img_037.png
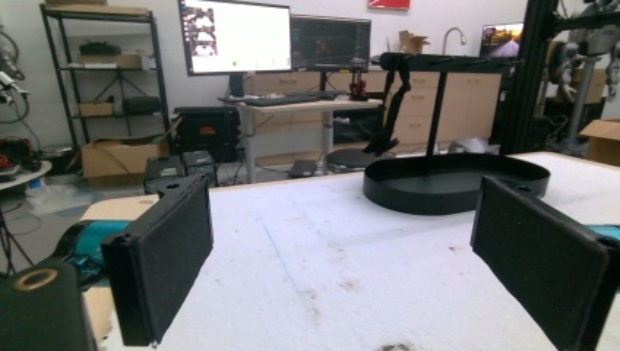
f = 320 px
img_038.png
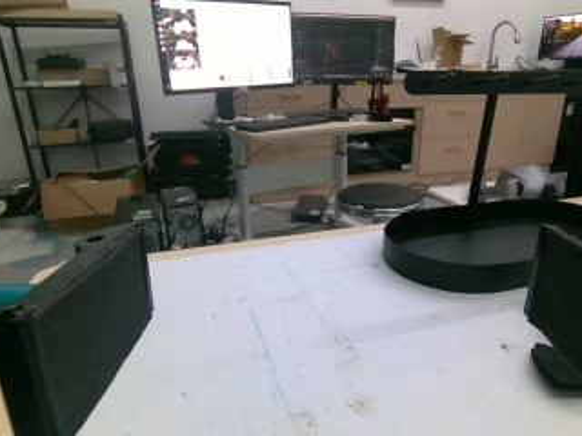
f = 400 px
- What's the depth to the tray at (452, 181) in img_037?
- It's 0.51 m away.
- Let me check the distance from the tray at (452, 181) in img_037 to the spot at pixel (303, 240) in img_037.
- About 0.30 m.
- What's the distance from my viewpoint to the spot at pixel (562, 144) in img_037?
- Its depth is about 3.17 m.
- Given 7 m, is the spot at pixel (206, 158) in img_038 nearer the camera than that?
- yes
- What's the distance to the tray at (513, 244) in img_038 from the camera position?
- Looks like 0.46 m.
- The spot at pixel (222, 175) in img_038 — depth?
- The camera is 2.79 m from the spot at pixel (222, 175) in img_038.
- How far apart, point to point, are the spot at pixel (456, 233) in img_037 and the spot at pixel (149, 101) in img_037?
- 2.80 m
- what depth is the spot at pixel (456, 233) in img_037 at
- The spot at pixel (456, 233) in img_037 sits about 0.35 m away.
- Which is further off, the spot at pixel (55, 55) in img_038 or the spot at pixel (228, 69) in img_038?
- The spot at pixel (55, 55) in img_038 is more distant.
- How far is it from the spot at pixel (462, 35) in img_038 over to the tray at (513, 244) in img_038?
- Around 3.21 m, point to point.
